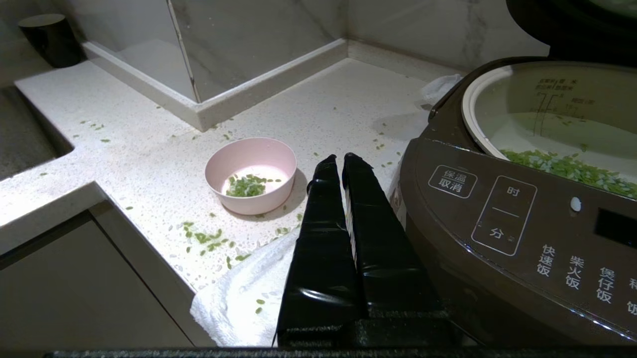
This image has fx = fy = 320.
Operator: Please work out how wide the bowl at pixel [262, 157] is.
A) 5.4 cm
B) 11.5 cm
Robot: B) 11.5 cm
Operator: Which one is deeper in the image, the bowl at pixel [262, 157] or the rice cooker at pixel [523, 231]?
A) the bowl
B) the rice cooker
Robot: A) the bowl
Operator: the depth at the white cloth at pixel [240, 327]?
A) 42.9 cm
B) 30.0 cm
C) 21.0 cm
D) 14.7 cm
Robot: B) 30.0 cm
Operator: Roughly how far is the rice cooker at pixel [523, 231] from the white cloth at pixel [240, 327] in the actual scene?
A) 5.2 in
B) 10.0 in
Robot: B) 10.0 in
